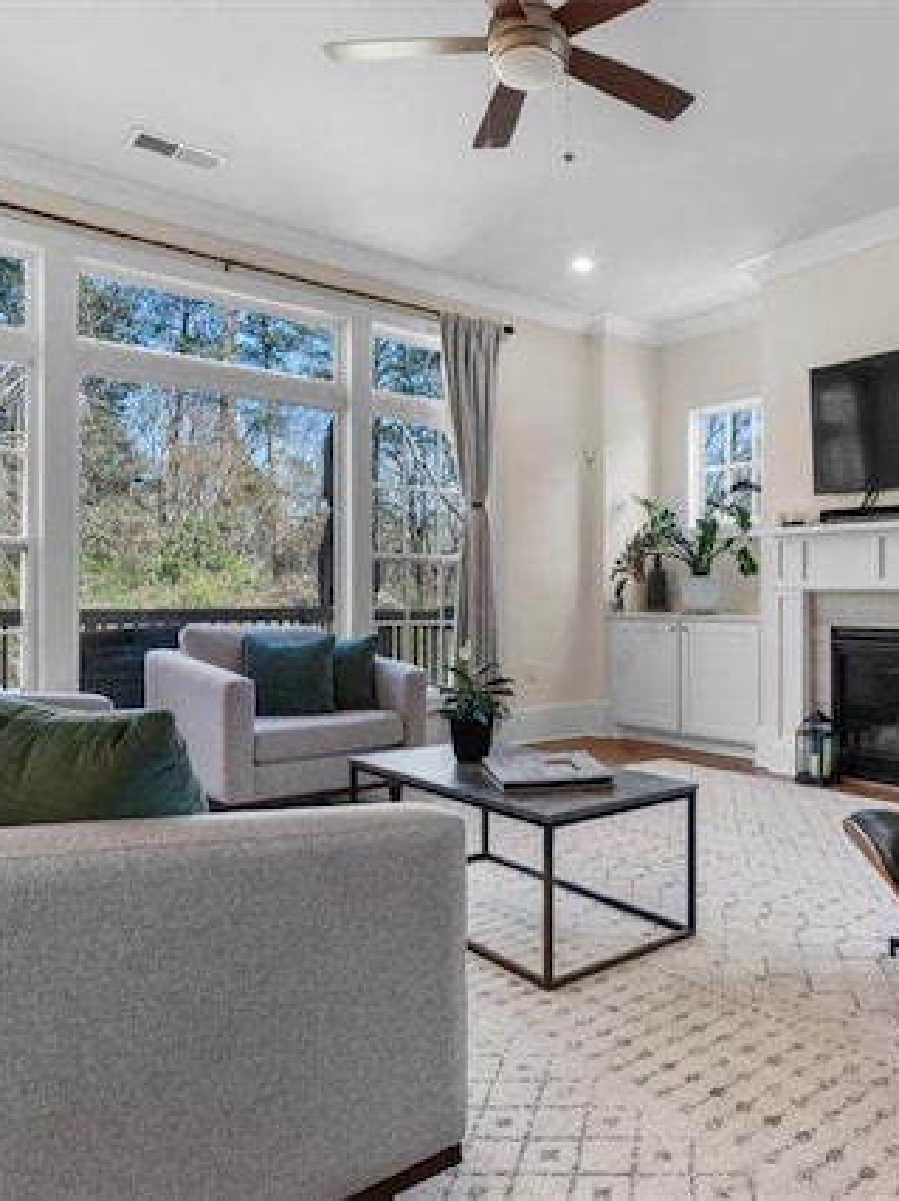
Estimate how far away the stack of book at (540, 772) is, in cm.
262.4
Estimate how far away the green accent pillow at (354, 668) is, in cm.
435.9
